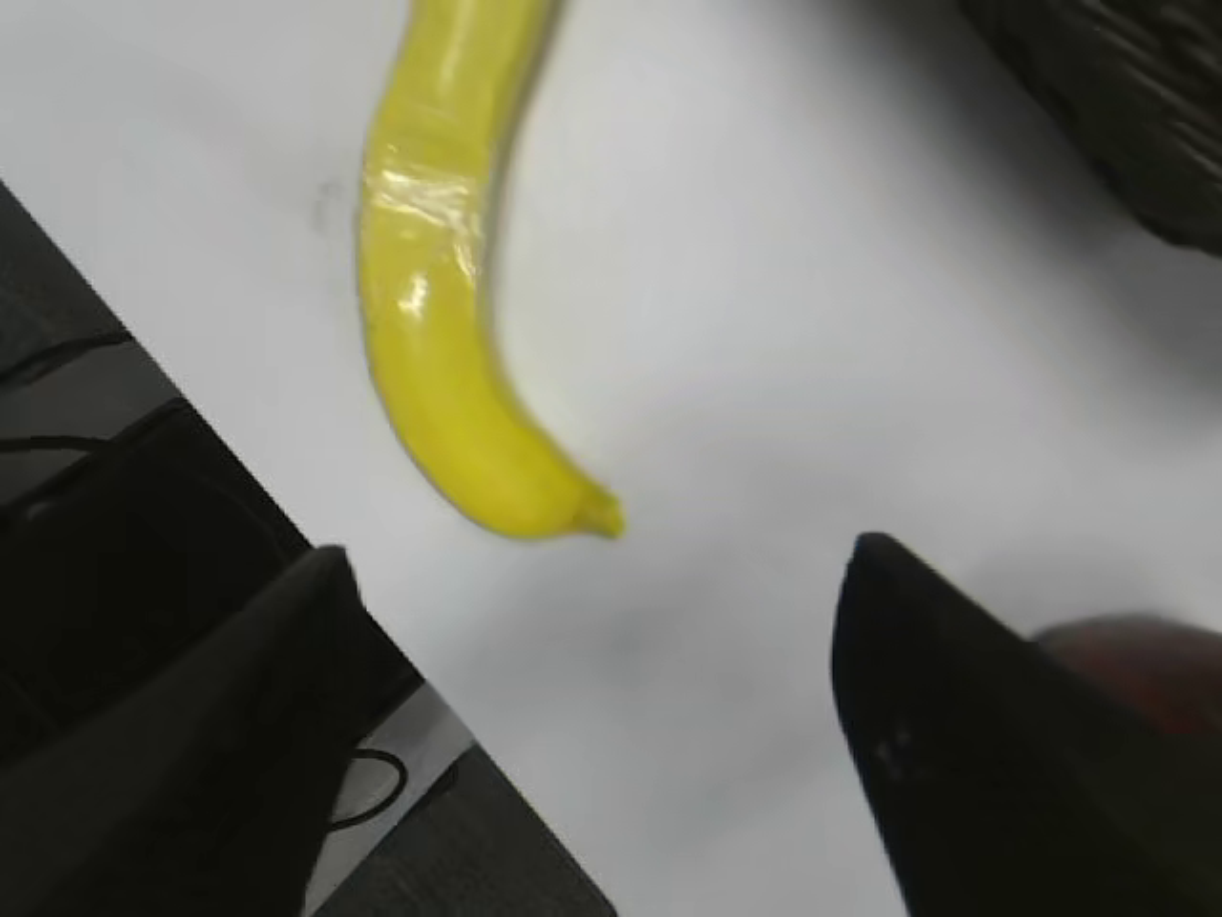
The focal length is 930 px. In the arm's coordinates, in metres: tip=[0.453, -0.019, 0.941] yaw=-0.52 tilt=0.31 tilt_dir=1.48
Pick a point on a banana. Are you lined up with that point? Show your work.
Banana: at (440, 325)
Going straight down, the gripper lands at: (667, 433)
Error right in the image ≈ -0.062 m
Error up in the image ≈ 0.032 m
Image right, in the arm's axes = (cos(yaw), sin(yaw)) = (cos(-0.52), sin(-0.52)) = (0.868, -0.497)
Image up, in the arm's axes = (-sin(yaw), cos(yaw)) = (0.497, 0.868)
Move = error right × image right + error up × image up = -0.062 × (0.868, -0.497) + 0.032 × (0.497, 0.868) = (-0.038, 0.059) m
Goal = tip + move = (0.453, -0.019) + (-0.038, 0.059) = (0.415, 0.040) m
Length of the move = √((-0.038)² + 0.059²) = 0.070 m
Lined up (within 0.02 m)? 0.070 ≥ 0.02, so no
